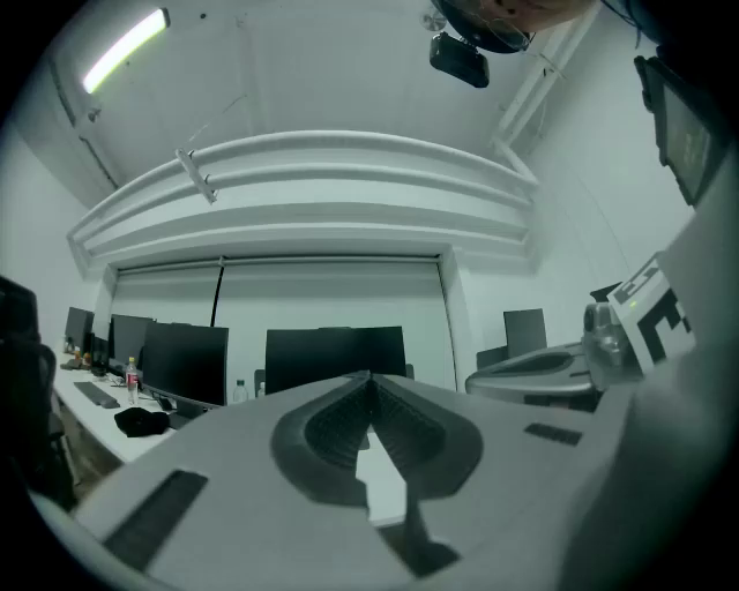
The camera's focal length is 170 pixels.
**Question:** Please tell me the depth of the point at column 322, row 276 as seen from the camera. Give it in centimetres.
**Answer:** About 120.4 cm.

**Question:** From this vantage point, how far off is the point at column 321, row 262? Give it in centimetres.
**Answer:** About 122.9 cm.

**Question:** what's the real distance the point at column 298, row 307 to the point at column 322, row 276
Give it in centimetres.
**Answer:** About 27.4 cm.

**Question:** Need the closer of the point at column 487, row 386 and the point at column 298, row 307 to the camera.
**Answer:** The point at column 487, row 386.

**Question:** What's the depth to the point at column 454, row 309? Give it in centimetres.
**Answer:** About 119.0 cm.

